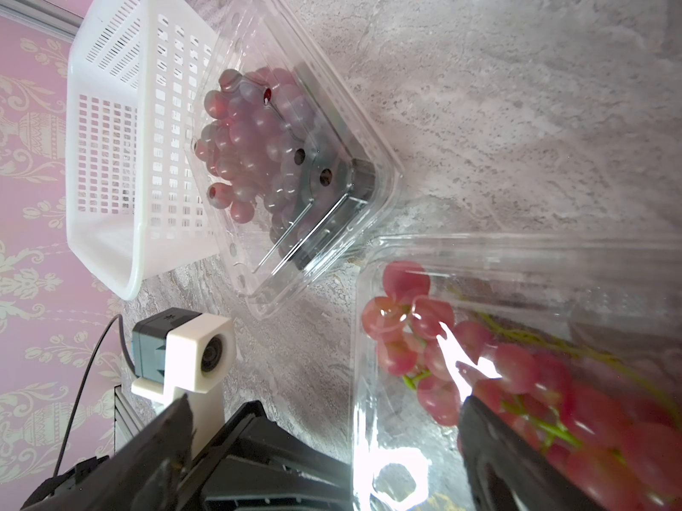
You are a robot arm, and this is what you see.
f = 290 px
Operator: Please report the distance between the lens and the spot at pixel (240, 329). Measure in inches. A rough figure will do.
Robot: around 12 inches
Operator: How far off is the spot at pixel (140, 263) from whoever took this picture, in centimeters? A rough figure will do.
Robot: around 21 centimeters
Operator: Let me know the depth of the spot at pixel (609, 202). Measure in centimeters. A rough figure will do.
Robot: around 13 centimeters
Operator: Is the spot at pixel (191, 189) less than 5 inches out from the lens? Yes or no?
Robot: no
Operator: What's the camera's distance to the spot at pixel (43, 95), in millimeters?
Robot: around 516 millimeters
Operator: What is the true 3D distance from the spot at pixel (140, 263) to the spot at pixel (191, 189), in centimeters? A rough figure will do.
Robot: around 8 centimeters
